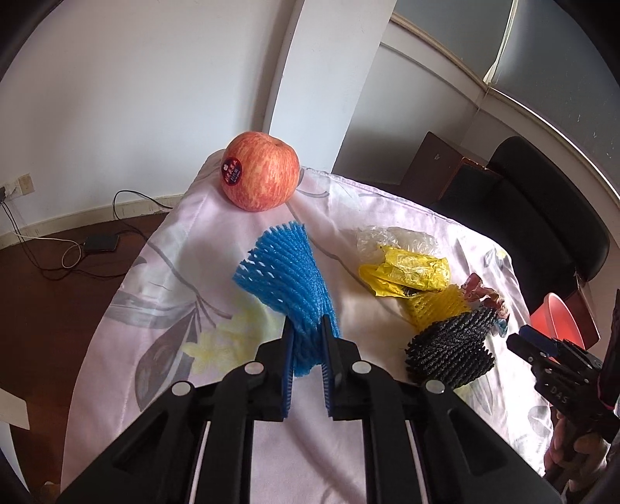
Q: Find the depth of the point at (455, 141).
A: approximately 1202 millimetres
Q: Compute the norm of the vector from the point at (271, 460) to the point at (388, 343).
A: approximately 125 millimetres
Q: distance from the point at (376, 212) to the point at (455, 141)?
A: approximately 1468 millimetres
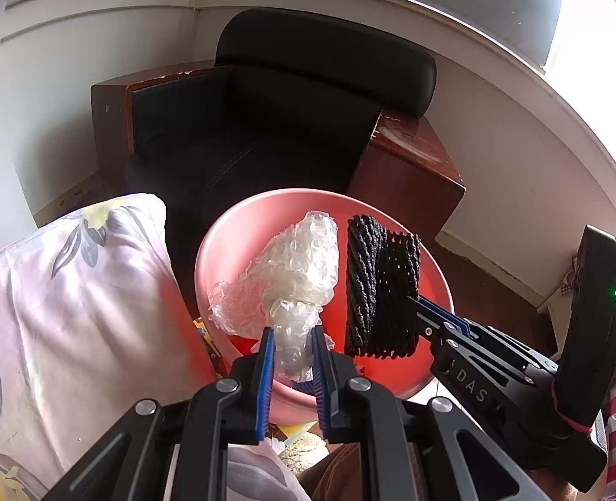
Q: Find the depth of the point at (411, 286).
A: approximately 185 millimetres
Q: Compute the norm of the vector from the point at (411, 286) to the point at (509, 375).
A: approximately 102 millimetres
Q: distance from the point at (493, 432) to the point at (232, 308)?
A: approximately 146 millimetres
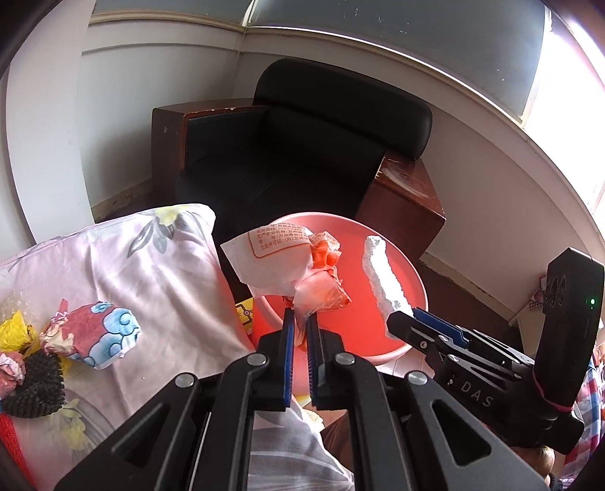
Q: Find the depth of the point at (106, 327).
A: approximately 143 millimetres
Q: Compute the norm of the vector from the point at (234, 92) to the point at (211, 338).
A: approximately 1542 millimetres
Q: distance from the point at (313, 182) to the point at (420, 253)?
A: approximately 455 millimetres
